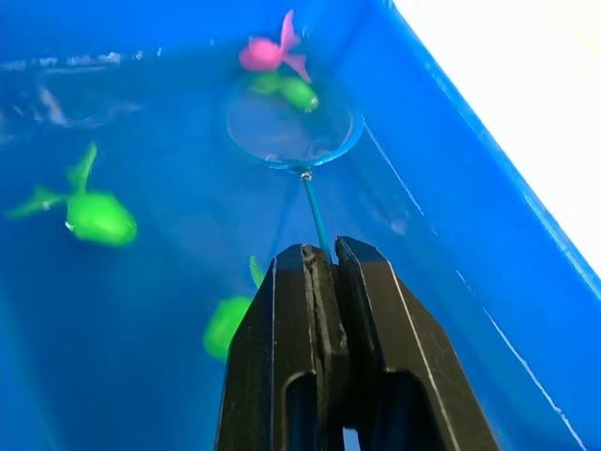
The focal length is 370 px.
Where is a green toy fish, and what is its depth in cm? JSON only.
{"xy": [293, 88], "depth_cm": 19.6}
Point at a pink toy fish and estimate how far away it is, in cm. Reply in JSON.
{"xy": [264, 55], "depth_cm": 19.3}
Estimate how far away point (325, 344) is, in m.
0.060
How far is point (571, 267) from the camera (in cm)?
14.1
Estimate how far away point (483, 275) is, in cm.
17.2
